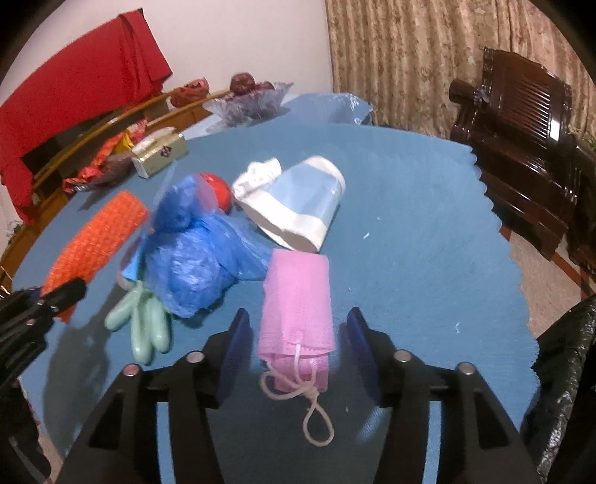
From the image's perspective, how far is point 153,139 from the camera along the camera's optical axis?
0.38 meters

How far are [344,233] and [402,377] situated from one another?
0.471ft

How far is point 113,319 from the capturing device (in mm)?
149

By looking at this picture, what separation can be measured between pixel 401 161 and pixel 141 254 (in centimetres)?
31.1

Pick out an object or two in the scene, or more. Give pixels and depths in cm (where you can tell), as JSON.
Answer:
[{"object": "black trash bag", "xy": [566, 372]}, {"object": "red wrapper", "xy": [218, 190]}, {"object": "paper cup", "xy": [298, 208], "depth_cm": 18.7}, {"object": "white tissue wad", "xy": [260, 172], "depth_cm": 22.7}, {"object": "blue plastic bag", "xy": [201, 253], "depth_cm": 14.3}, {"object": "pink mesh pouch", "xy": [298, 305]}]

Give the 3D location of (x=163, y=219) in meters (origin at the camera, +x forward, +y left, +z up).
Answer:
(0.134, 0.091, 0.023)

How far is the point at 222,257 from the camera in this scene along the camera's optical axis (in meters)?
0.15

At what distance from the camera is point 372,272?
0.16 meters

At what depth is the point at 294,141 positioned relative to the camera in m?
0.36

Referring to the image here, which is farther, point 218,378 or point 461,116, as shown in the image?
point 461,116

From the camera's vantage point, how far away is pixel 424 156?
0.27 m

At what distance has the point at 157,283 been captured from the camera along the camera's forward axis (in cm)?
13.0

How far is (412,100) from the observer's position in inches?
58.20

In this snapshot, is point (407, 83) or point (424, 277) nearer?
point (424, 277)

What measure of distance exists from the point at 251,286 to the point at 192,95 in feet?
4.51

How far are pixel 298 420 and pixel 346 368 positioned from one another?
0.04 m

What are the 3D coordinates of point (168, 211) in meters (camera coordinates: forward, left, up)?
(0.137, 0.088, 0.029)

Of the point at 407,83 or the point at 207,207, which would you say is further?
the point at 407,83
